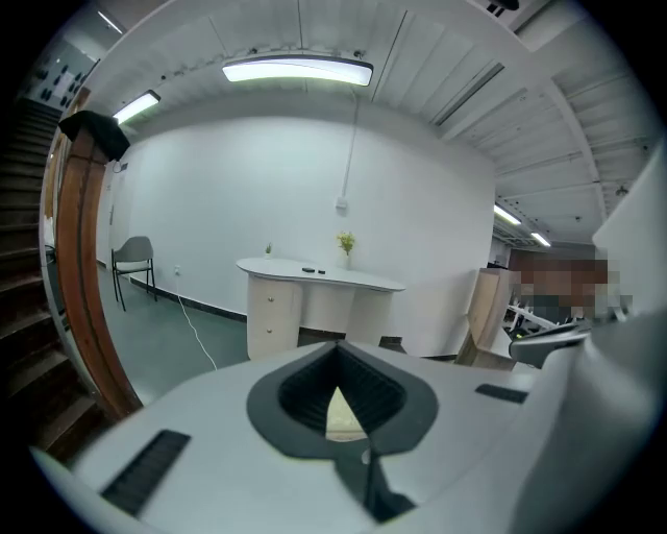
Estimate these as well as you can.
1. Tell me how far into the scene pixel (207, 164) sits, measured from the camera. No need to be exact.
1.2 meters
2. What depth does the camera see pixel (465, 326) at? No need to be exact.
1.6 meters
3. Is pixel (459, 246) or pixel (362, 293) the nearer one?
pixel (362, 293)
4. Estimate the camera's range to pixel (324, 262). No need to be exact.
1.4 meters
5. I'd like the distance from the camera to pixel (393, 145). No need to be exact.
1.3 meters
